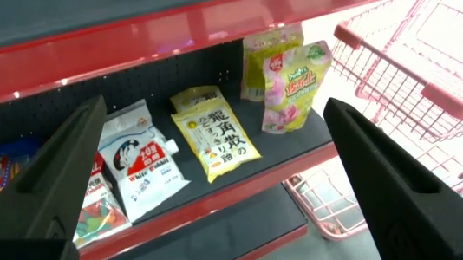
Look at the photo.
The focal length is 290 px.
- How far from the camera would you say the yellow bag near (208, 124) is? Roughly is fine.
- 26 inches
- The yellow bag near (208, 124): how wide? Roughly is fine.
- 5 inches
